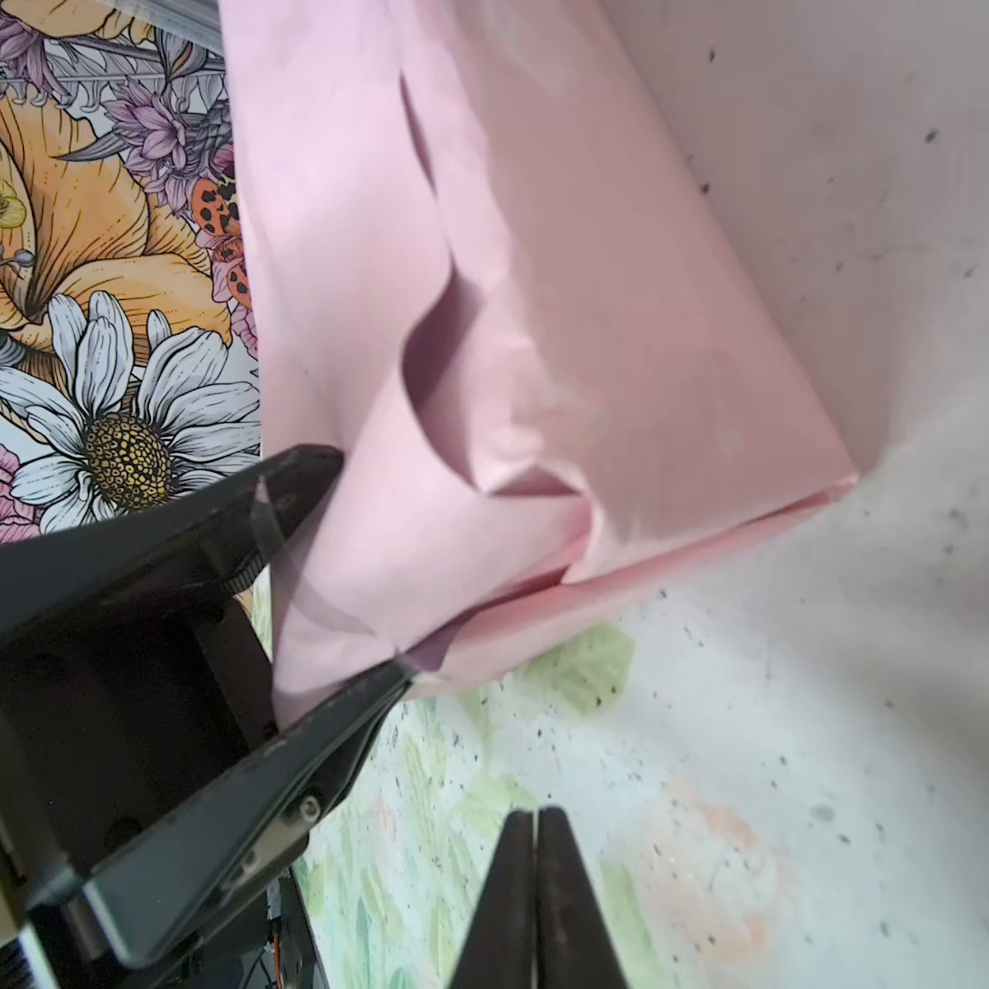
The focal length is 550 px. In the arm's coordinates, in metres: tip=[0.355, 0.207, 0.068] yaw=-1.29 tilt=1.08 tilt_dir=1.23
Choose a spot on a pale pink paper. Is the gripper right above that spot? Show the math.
Pale pink paper: at (517, 331)
Where the gripper would land: (727, 774)
Gap right in the picture ~ 0.038 m (as if seen from straight overhead; perspective puts the point's pixel left of the landing spot)
Gap up in the picture ~ 0.065 m
Picture right, in the arm's axes = (cos(yaw), sin(yaw)) = (cos(-1.29), sin(-1.29)) = (0.277, -0.961)
Picture up, in the arm's axes = (-sin(yaw), cos(yaw)) = (0.961, 0.277)
Move = gap right * picture right + gap up * picture up = 0.038 * (0.277, -0.961) + 0.065 * (0.961, 0.277) = (0.073, -0.019) m
New position = tip + move = (0.355, 0.207) + (0.073, -0.019) = (0.428, 0.188) m
Length of the move = sqrt(0.073**2 + (-0.019)**2) = 0.075 m
Lined up (within 0.02 m)? 0.075 >= 0.02, so no
